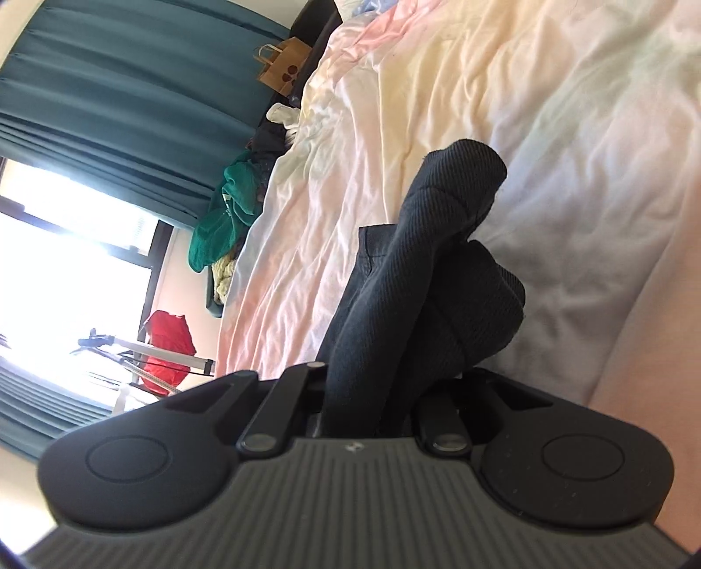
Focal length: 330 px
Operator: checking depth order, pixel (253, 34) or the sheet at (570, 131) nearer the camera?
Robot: the sheet at (570, 131)
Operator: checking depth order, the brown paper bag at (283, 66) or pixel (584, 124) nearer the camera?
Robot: pixel (584, 124)
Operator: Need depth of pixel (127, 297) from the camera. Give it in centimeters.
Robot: approx. 160.1 centimeters
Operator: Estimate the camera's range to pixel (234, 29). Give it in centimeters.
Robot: approx. 139.3 centimeters
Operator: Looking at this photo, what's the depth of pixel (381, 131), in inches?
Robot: approx. 14.4 inches
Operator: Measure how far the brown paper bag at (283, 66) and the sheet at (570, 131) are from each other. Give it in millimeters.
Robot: approx. 1554 millimeters
